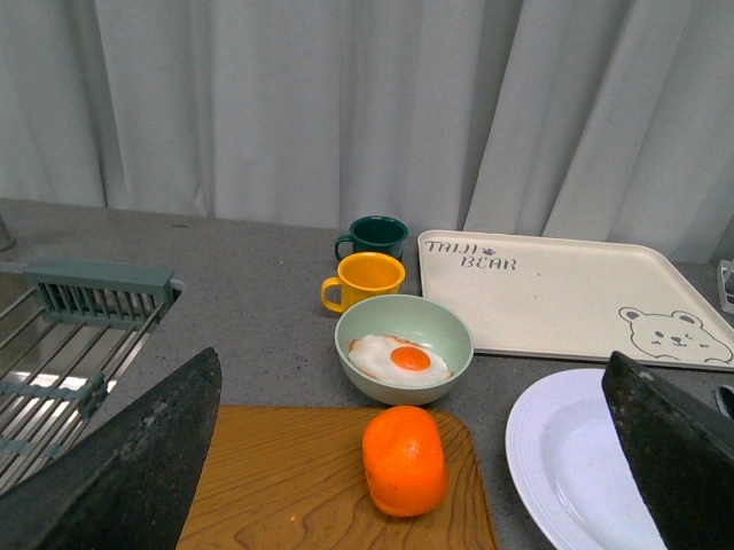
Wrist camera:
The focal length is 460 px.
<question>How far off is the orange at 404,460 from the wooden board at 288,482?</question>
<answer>Around 4.1 inches.</answer>
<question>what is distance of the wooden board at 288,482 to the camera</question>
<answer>Around 13.9 inches.</answer>
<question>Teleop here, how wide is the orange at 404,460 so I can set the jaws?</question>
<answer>Around 2.2 inches.</answer>
